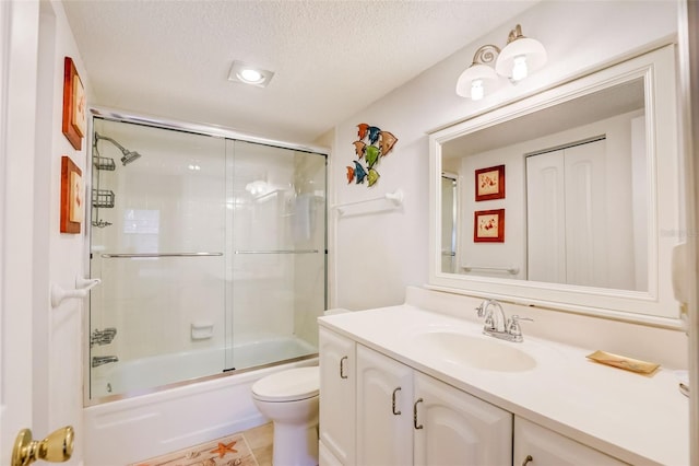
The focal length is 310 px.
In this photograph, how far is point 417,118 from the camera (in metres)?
1.85

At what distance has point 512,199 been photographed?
1.40 m

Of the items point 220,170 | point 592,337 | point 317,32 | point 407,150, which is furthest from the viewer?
point 220,170

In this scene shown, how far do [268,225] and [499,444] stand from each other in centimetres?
252

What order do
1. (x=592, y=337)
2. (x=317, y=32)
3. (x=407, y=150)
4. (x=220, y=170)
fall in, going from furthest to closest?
(x=220, y=170), (x=407, y=150), (x=317, y=32), (x=592, y=337)

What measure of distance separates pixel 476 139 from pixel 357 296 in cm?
135

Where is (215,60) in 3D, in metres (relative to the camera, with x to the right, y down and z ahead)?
(-0.73, -0.94, 1.71)

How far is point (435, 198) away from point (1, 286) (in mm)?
1594

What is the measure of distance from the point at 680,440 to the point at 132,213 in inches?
118

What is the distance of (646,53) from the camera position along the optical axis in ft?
3.27

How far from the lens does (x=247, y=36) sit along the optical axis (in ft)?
4.96

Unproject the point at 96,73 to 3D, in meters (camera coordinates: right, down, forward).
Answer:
(-1.46, -0.92, 1.82)

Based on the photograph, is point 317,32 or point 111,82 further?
point 111,82

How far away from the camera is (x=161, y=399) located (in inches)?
75.1

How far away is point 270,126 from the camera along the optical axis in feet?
8.84

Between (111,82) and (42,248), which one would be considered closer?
(42,248)

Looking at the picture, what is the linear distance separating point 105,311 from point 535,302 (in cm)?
267

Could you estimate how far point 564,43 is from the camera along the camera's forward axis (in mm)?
1210

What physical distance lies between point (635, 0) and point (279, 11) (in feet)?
4.26

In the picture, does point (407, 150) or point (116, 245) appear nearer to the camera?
point (407, 150)

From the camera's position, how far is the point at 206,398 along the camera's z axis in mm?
2051

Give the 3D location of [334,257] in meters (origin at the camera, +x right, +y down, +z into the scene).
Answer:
(-0.12, 0.20, 2.62)

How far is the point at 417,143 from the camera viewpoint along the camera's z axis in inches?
72.7
